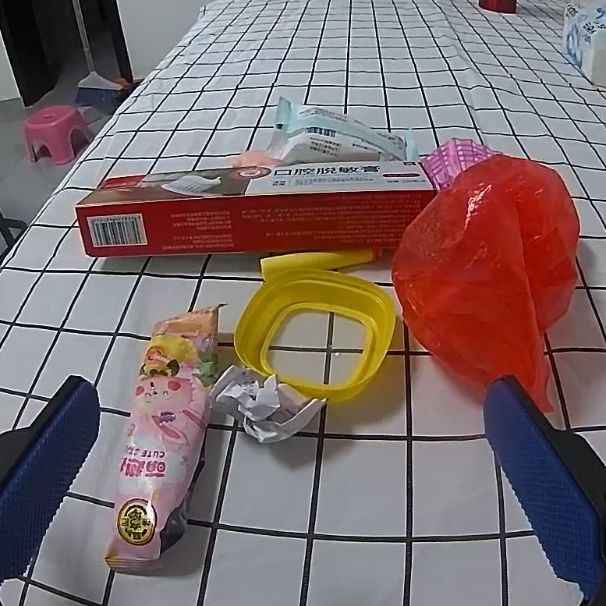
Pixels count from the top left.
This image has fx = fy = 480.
### Suppose the crumpled paper ball stays put and the pink snack wrapper is blown away from it. Would the pink snack wrapper drift to the right in the photo?
no

### An instruction says 'move ___ from the pink snack wrapper to reach the crumpled paper ball' in the camera's view. Which word would make it wrong, left or right?
left

